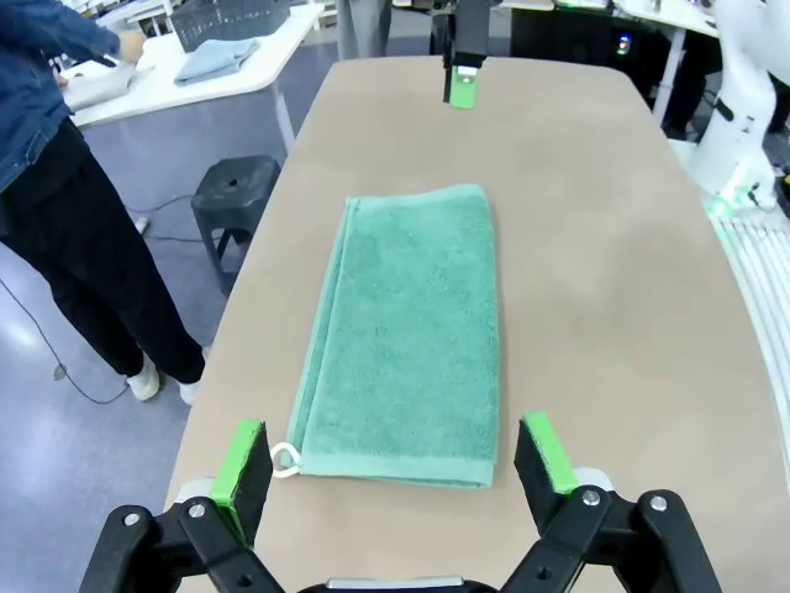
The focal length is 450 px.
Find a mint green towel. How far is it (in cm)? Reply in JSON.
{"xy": [412, 328], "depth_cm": 43.2}
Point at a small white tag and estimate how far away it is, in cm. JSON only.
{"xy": [284, 461], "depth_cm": 36.3}
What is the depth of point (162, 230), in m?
1.92
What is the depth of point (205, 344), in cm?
152.0
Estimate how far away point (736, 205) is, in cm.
66.9
